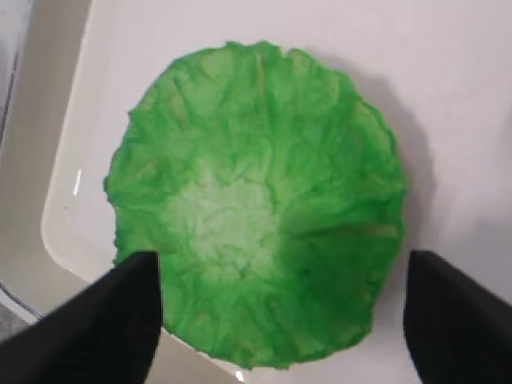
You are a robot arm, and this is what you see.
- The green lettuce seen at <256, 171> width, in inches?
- 4.5 inches
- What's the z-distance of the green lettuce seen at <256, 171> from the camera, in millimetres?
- 171 millimetres
